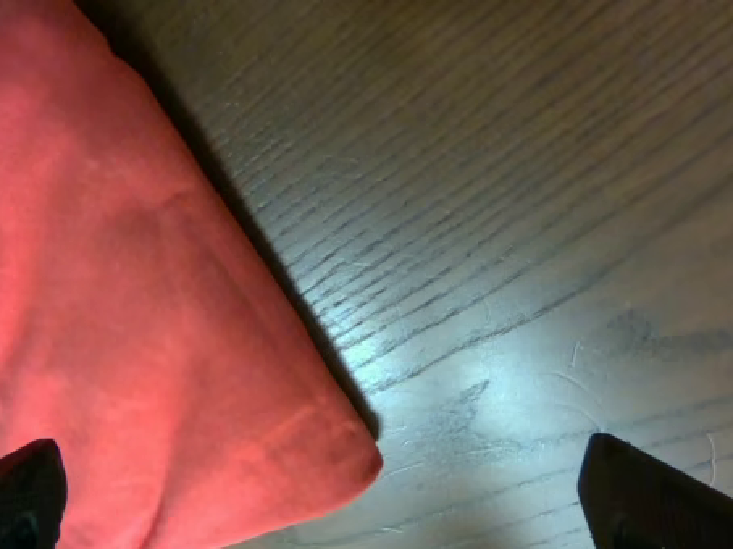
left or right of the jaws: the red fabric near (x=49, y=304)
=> left
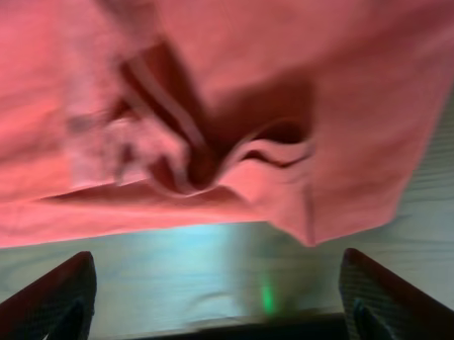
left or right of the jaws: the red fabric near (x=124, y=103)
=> left
